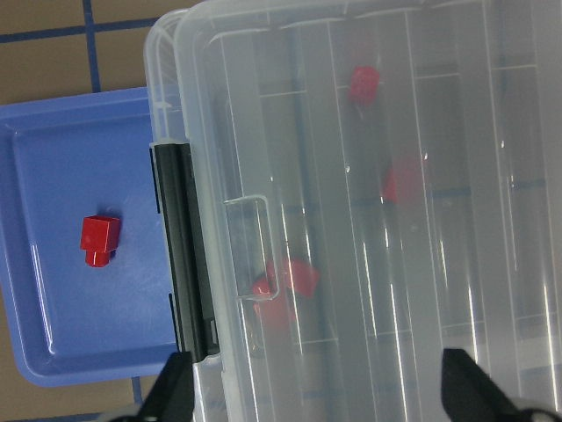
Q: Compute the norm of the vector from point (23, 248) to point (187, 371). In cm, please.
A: Looks like 44.3 cm.
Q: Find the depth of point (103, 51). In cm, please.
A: It's about 47.2 cm away.
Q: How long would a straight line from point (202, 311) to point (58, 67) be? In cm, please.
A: ~37.8 cm
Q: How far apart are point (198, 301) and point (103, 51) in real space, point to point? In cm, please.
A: Just about 35.8 cm.
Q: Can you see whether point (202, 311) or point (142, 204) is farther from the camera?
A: Point (142, 204), by depth.
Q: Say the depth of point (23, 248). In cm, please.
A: 48.2 cm or so.
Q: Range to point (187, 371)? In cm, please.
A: Roughly 13.8 cm from the viewpoint.
